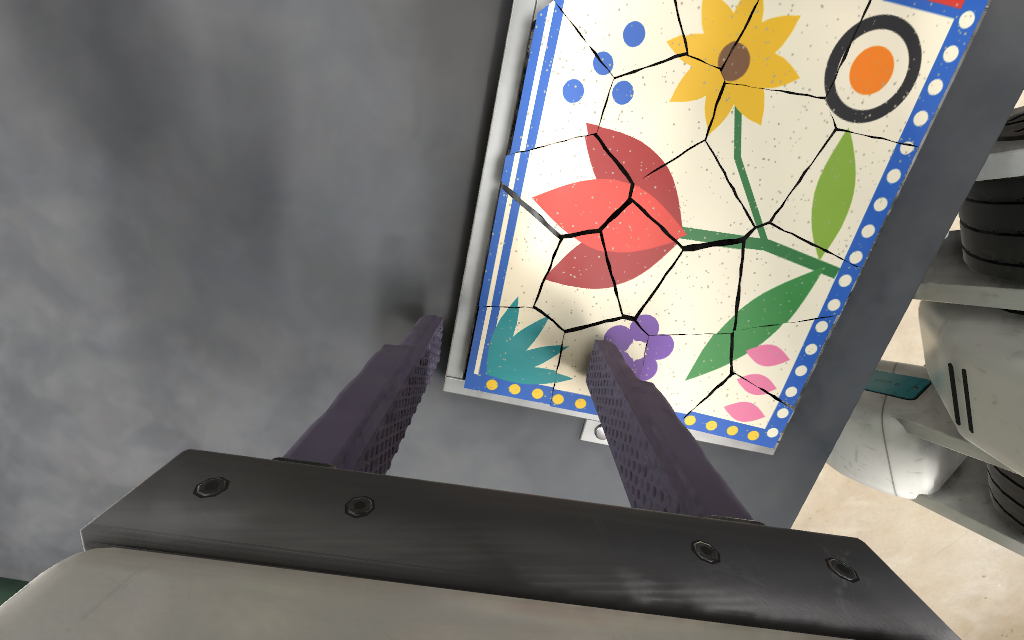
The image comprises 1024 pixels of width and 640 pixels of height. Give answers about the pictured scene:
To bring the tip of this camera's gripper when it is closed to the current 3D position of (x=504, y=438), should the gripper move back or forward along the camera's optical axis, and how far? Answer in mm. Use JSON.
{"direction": "forward", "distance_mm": 50}

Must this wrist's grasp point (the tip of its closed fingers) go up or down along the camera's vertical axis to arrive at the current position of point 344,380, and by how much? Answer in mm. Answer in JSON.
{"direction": "down", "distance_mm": 22}

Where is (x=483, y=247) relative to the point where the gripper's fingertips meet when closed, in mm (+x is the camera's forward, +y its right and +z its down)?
(-1, -17, -52)

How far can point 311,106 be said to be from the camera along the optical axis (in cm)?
20.2

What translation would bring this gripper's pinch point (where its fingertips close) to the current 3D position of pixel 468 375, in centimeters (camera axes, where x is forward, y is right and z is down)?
(0.8, -2.5, 1.4)

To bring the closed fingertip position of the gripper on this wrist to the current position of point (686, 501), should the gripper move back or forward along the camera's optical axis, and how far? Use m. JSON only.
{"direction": "back", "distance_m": 0.110}

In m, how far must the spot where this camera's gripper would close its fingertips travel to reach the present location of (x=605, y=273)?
0.059

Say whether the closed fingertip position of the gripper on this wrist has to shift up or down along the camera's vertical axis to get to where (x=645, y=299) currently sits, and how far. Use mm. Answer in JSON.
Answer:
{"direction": "up", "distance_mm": 25}

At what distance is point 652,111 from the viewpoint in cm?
17.7

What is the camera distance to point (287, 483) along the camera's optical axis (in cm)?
6.9

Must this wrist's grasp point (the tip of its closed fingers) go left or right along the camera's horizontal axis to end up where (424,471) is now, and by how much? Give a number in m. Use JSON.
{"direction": "left", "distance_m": 0.060}

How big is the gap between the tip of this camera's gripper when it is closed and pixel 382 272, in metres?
0.087

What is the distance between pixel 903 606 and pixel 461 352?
186mm

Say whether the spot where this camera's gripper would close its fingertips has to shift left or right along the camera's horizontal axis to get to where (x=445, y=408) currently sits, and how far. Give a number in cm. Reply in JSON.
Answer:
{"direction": "left", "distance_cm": 4.3}

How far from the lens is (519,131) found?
0.589ft

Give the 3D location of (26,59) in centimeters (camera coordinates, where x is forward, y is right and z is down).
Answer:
(19.6, -23.5, -12.6)

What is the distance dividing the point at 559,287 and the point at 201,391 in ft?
0.750

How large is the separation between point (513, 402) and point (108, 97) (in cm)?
25.8

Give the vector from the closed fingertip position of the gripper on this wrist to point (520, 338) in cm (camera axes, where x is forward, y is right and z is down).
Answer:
(0.1, 0.2, -0.6)

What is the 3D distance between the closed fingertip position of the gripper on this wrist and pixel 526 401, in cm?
4.1
